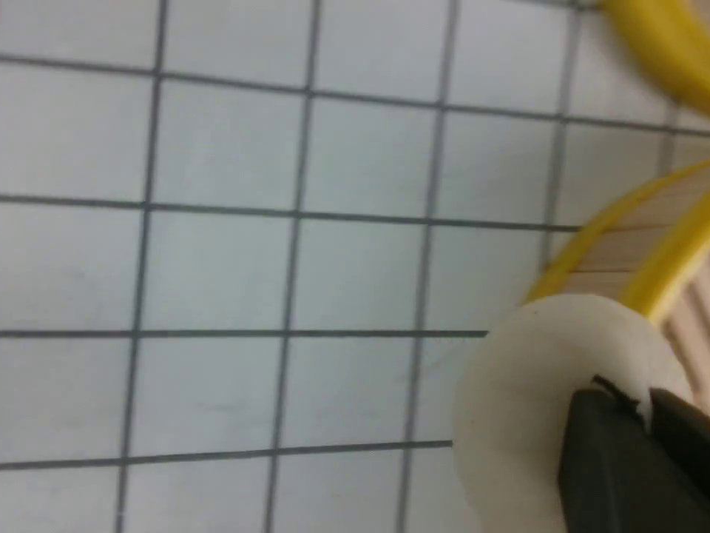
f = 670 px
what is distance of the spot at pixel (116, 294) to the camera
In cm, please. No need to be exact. about 20 cm
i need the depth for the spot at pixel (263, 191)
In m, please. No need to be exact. about 0.21 m
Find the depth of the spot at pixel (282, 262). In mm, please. about 215 mm
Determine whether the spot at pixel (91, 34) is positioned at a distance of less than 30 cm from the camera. yep
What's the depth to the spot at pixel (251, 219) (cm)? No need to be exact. about 21 cm
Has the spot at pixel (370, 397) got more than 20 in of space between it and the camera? nope
